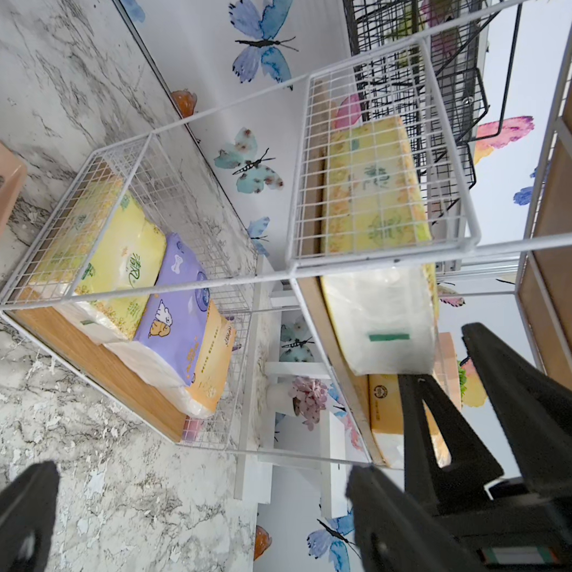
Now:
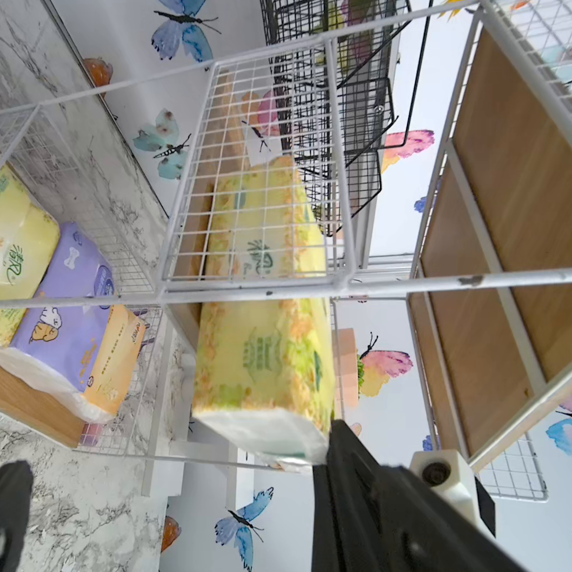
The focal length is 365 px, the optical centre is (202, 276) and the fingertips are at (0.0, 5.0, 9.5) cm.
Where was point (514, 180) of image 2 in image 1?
out of view
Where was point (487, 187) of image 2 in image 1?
out of view
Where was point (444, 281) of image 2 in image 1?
out of view
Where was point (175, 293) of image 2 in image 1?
[306, 268]
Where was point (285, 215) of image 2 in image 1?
[400, 197]
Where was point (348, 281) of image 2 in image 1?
[472, 249]
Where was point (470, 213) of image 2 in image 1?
out of view
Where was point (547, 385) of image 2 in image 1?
out of view
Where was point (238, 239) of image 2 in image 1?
[356, 221]
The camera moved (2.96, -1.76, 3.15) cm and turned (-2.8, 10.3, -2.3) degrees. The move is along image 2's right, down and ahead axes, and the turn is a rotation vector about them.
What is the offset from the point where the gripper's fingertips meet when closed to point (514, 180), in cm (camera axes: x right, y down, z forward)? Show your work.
In image 1: out of view, so can't triangulate
Estimated depth ≈ 20.2 cm
Right of the camera ≈ 17.3 cm
Down from the camera ≈ -5.0 cm
From the fingertips = (right, down, depth) - fingertips = (17.3, -5.0, 20.2) - (0.0, 5.0, 9.5) = (17.3, -10.0, 10.7) cm
Would the fingertips close on that exact spot? no
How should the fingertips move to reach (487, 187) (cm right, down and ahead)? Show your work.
In image 1: out of view, so can't triangulate
Estimated depth ≈ 23.1 cm
Right of the camera ≈ 18.1 cm
Down from the camera ≈ -5.3 cm
From the fingertips = (right, down, depth) - fingertips = (18.1, -5.3, 23.1) - (0.0, 5.0, 9.5) = (18.1, -10.3, 13.6) cm
Would the fingertips close on that exact spot? no
